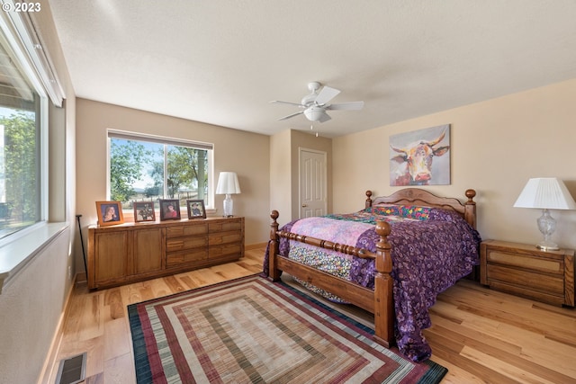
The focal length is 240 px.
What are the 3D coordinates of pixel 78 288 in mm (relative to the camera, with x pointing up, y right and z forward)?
(-1174, -2551, 2869)

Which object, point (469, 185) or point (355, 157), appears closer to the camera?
point (469, 185)

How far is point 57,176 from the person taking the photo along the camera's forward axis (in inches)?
83.1

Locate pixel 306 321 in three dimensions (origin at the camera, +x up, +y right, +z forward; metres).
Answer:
(-1.17, 0.17, 2.12)

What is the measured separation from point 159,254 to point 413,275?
10.0 feet

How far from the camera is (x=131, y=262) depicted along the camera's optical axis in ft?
9.84

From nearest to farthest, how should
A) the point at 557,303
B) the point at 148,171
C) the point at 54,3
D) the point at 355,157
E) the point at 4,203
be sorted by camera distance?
the point at 4,203 < the point at 54,3 < the point at 557,303 < the point at 148,171 < the point at 355,157

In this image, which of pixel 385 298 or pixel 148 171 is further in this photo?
pixel 148 171

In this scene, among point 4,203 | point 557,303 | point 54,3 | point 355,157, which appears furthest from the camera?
point 355,157

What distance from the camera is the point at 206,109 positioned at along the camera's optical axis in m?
3.44

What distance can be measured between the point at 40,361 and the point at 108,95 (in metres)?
2.86

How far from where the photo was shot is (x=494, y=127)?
311cm

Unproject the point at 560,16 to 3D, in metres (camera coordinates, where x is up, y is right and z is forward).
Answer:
(1.24, 1.92, 1.66)

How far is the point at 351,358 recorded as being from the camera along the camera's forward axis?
167 cm

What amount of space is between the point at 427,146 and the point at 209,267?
3.91 meters

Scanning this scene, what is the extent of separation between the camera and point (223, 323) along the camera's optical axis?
2107 millimetres

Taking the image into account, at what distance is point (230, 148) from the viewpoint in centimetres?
448

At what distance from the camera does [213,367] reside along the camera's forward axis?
1.60m

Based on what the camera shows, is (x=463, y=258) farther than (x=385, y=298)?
Yes

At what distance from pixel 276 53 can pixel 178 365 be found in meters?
2.55

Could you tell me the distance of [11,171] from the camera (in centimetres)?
133

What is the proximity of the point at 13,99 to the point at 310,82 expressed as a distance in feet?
7.57

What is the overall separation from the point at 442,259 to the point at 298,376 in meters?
1.79
